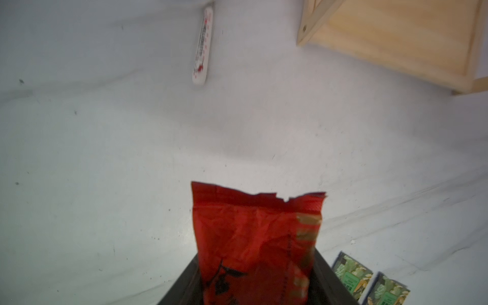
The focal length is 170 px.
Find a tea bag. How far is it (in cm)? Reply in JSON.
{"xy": [256, 238], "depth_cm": 6.6}
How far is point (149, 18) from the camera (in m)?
0.191
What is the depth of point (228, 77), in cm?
21.5
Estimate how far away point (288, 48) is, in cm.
22.8
